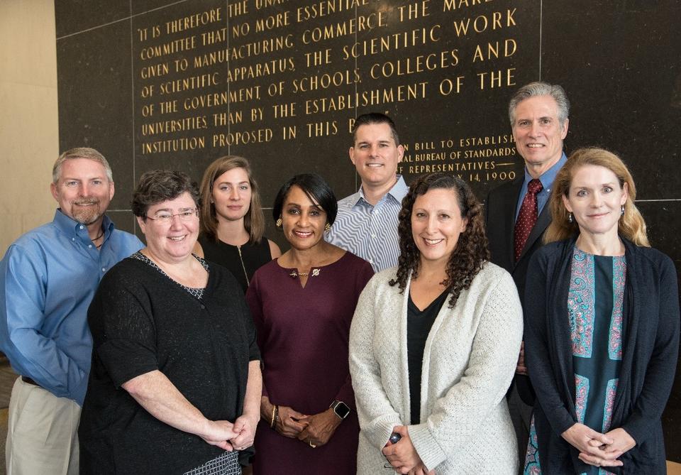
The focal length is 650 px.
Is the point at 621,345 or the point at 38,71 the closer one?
the point at 621,345

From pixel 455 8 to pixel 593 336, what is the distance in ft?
8.34

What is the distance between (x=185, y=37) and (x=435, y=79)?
266 centimetres

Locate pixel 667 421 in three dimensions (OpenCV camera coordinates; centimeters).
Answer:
(159, 90, 318)

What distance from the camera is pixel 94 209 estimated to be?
8.80 feet

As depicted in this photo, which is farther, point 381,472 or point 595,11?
point 595,11

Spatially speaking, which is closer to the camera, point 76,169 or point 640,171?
point 76,169

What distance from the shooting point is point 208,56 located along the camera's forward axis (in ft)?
18.1

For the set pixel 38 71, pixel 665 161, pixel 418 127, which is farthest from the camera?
pixel 38 71

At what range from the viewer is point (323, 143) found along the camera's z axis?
4707 mm

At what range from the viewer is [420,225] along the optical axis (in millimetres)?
2133

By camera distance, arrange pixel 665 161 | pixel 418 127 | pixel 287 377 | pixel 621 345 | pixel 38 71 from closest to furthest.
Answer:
pixel 621 345
pixel 287 377
pixel 665 161
pixel 418 127
pixel 38 71

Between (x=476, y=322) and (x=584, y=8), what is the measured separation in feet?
7.11

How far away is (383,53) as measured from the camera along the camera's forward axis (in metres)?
4.32

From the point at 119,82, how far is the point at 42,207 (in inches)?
89.8

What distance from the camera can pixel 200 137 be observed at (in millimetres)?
5574

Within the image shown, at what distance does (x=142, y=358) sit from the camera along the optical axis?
1914 millimetres

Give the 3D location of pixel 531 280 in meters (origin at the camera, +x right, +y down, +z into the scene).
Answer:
(0.63, 0.14, 2.16)

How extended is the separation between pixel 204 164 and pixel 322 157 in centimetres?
131

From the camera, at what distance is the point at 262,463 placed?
251cm

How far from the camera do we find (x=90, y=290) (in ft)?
8.50

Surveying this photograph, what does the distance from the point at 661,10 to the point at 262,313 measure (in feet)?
7.76

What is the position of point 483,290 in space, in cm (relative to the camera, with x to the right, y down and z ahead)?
(45, 16, 203)
